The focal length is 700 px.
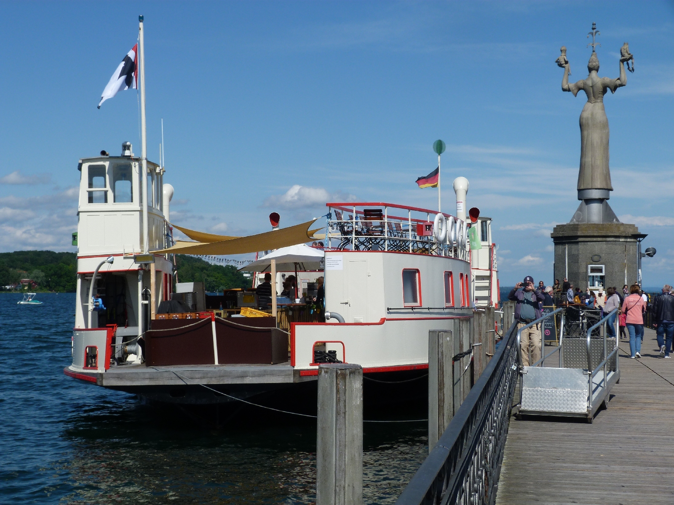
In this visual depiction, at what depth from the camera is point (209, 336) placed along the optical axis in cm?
1258

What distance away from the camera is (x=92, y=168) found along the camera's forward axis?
1470cm

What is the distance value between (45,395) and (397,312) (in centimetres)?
1317

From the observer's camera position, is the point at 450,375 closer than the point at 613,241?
Yes

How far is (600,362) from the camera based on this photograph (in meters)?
12.7

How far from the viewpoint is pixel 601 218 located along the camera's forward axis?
31.0 metres

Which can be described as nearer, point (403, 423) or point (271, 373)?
point (271, 373)

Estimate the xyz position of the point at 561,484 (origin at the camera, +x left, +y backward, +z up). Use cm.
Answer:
(-216, -671, -223)

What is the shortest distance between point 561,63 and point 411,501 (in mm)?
32967

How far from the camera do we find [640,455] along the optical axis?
789 centimetres

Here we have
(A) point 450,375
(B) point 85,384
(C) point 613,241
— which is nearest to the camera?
(A) point 450,375

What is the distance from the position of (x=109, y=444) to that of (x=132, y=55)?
8274 millimetres

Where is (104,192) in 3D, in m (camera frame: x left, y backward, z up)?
(4.85, -14.59, 1.25)

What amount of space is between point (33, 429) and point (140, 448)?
14.7ft

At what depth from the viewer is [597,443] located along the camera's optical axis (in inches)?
331

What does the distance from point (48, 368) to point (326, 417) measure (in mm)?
26901

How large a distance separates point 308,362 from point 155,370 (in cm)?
268

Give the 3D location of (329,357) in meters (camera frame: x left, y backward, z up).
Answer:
(0.13, -11.90, -1.79)

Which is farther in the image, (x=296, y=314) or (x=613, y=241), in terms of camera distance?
(x=613, y=241)

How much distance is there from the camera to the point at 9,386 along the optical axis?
23.7 metres

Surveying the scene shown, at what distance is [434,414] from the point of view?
29.6 ft

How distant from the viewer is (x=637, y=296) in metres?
17.2

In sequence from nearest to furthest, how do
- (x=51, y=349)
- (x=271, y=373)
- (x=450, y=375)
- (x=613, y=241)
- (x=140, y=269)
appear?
(x=450, y=375)
(x=271, y=373)
(x=140, y=269)
(x=613, y=241)
(x=51, y=349)
